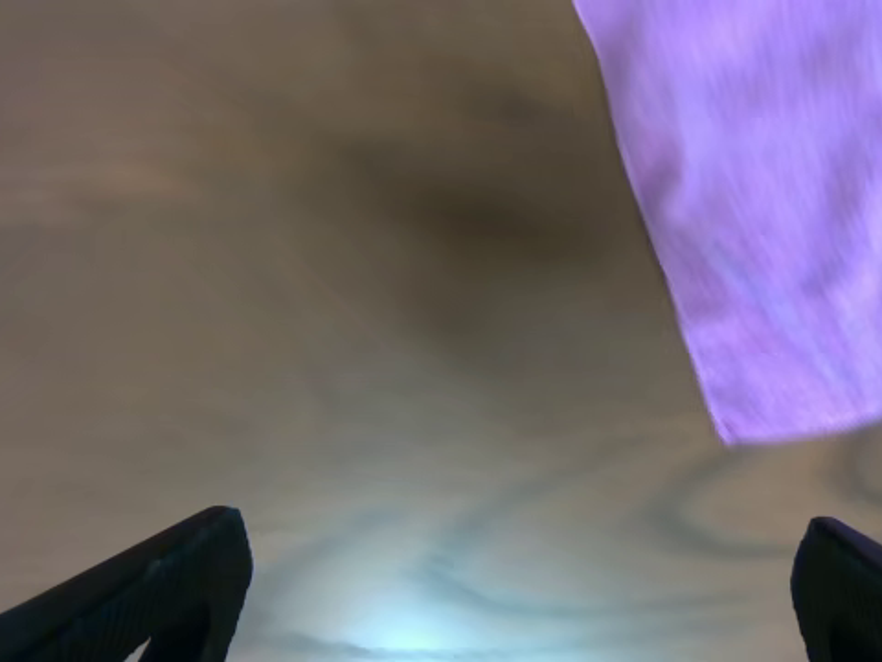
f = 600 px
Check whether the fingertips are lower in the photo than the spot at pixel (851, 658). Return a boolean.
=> False
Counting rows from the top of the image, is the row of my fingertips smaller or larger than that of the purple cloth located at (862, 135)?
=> Larger
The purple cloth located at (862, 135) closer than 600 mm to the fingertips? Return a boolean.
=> True
